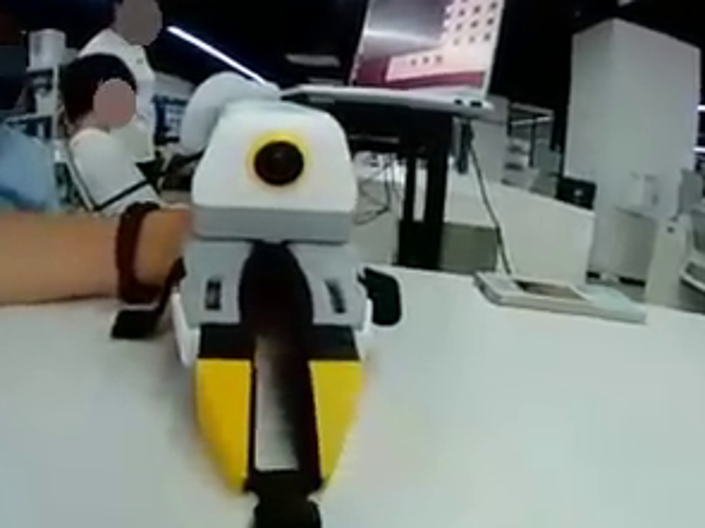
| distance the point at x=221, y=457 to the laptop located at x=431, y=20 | 698 mm |
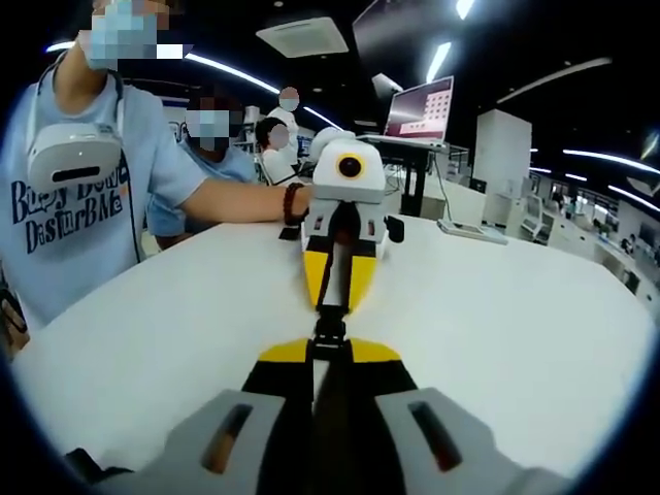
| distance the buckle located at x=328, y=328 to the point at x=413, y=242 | 223 mm |
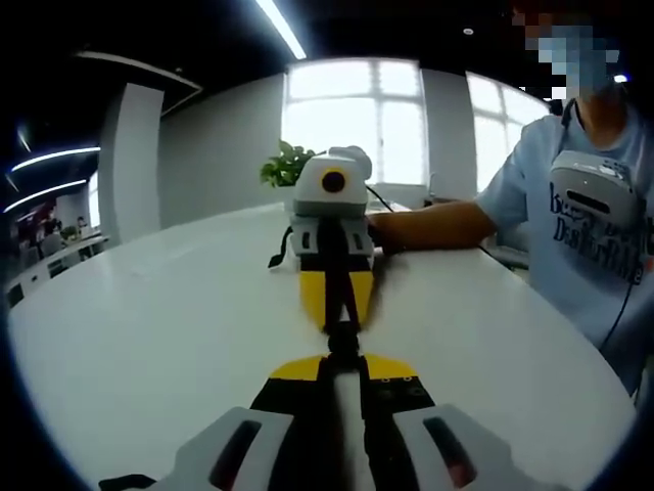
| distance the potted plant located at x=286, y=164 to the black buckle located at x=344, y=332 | 973 mm |
